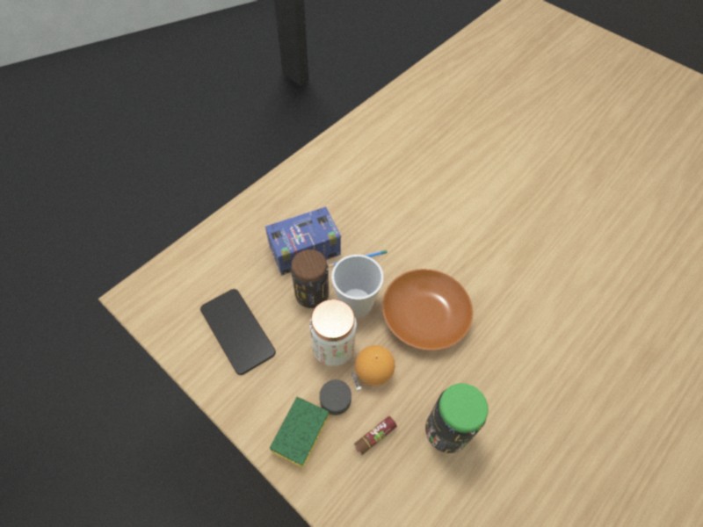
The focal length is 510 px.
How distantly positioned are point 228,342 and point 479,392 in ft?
1.367

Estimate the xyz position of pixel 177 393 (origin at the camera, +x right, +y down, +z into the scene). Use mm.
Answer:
(-572, 430, 1680)

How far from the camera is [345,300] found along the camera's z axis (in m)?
0.831

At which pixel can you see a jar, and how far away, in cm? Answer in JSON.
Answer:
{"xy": [456, 417], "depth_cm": 67.3}

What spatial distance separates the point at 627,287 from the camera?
3.083 ft

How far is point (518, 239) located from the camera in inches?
39.08

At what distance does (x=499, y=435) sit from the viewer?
794 mm

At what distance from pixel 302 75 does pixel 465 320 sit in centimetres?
192.1

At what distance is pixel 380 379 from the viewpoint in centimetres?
79.4

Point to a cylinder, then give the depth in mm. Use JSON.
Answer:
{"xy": [335, 397], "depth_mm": 797}

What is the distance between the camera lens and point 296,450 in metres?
0.751

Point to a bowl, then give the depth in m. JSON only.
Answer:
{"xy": [427, 309], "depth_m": 0.903}

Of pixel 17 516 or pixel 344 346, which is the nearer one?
pixel 344 346

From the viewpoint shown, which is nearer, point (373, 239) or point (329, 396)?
point (329, 396)

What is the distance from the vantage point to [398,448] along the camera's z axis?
2.562 ft

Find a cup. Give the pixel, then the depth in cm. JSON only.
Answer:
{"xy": [358, 283], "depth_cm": 90.9}

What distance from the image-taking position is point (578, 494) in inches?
29.59

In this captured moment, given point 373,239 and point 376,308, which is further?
point 373,239

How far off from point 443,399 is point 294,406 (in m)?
0.236

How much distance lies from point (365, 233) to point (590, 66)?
0.774 metres

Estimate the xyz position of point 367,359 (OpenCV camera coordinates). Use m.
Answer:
(0.025, 0.150, 0.796)
